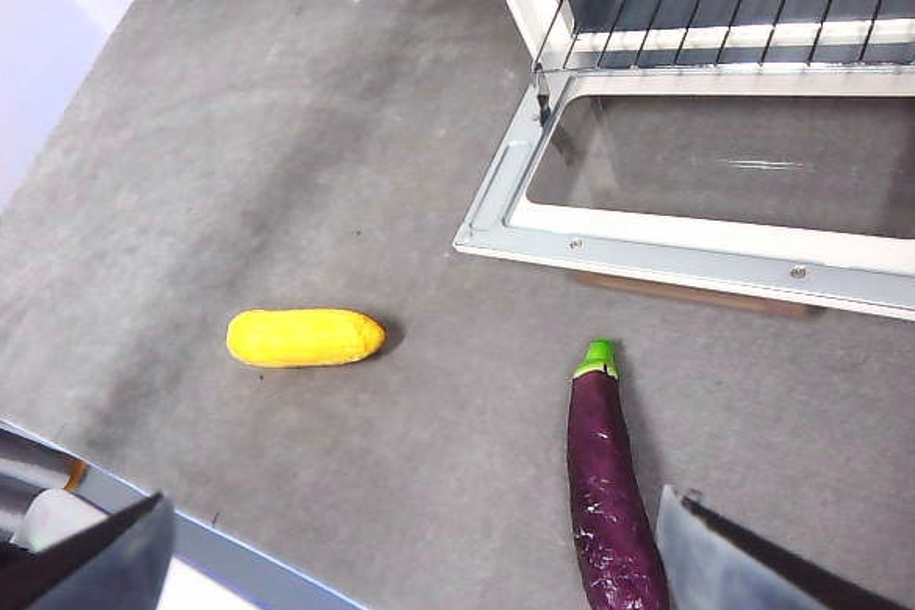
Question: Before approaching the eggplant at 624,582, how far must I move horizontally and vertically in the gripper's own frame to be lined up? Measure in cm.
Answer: 9.4cm to the right and 14.3cm down.

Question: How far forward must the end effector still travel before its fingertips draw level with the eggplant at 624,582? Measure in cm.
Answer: 17.4cm.

